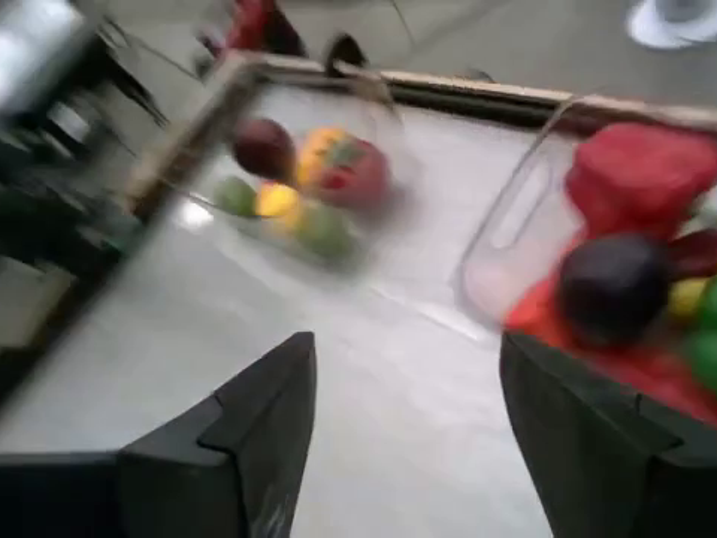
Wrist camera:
The spot at pixel (277, 257) or the spot at pixel (308, 425): which one is nearer the camera?
Answer:
Should be the spot at pixel (308, 425).
The spot at pixel (693, 100) or the spot at pixel (211, 411): which one is nearer the camera?
Answer:
Should be the spot at pixel (211, 411).
The spot at pixel (693, 202) or the spot at pixel (590, 78): which one is nearer the camera?
Answer:
Should be the spot at pixel (693, 202).
Find the distance between the spot at pixel (211, 411) and the spot at pixel (590, 78).
Answer:
My estimate is 180.6 cm.
